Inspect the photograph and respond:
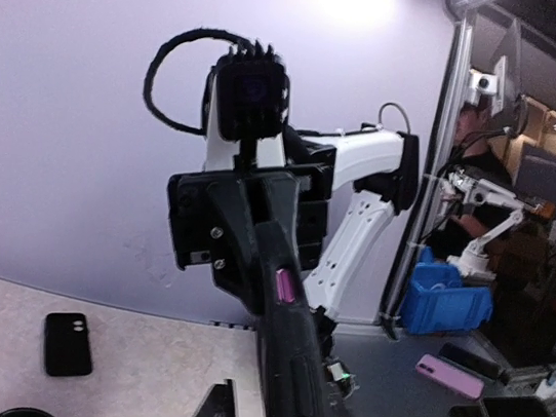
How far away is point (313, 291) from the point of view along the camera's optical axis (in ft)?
1.639

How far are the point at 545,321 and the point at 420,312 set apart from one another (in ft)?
10.118

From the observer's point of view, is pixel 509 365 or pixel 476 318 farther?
pixel 476 318

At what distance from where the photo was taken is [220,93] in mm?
177

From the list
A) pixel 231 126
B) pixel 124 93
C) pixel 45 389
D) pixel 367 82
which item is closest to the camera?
pixel 231 126

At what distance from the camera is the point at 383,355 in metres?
0.667

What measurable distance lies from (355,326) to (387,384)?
194 mm

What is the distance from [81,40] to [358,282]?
75.6cm

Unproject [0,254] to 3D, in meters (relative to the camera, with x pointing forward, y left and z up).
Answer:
(0.655, 0.634, -0.100)

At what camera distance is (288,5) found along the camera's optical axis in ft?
1.959

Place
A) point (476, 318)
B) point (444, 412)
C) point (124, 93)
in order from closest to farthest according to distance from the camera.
point (444, 412) < point (124, 93) < point (476, 318)

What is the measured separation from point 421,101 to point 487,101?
0.537ft

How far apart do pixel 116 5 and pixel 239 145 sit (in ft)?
1.827

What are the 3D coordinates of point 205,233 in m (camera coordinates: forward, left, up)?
(0.217, 0.044, -0.015)

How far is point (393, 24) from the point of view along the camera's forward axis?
623mm

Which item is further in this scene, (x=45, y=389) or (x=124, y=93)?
(x=124, y=93)

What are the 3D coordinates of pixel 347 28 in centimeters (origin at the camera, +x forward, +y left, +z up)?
(61.9, -13.1, 33.9)

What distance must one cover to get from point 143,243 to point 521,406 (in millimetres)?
808

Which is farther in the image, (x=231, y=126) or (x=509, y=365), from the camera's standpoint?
(x=509, y=365)

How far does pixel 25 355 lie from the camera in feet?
1.410

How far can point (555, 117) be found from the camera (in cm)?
355.2

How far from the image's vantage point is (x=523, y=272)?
2773 millimetres

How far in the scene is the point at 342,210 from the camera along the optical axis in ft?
2.319
